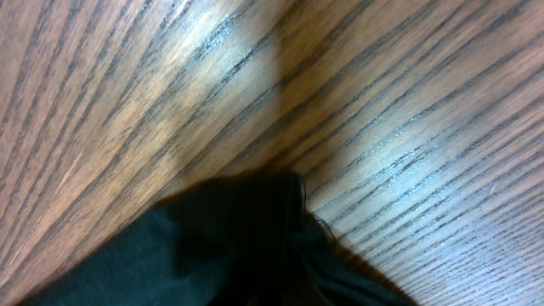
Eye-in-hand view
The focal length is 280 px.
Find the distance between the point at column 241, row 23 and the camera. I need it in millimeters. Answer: I'd say 67 millimeters.
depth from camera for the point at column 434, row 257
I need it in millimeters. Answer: Close to 95 millimeters.
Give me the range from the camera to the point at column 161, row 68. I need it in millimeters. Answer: It's 73 millimeters away.
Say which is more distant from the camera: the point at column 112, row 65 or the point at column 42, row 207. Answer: The farther one is the point at column 42, row 207.
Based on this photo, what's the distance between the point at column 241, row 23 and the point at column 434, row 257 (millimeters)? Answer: 97 millimeters or so.
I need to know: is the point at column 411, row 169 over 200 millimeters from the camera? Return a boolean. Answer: False
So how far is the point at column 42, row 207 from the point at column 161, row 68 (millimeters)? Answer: Roughly 73 millimeters.
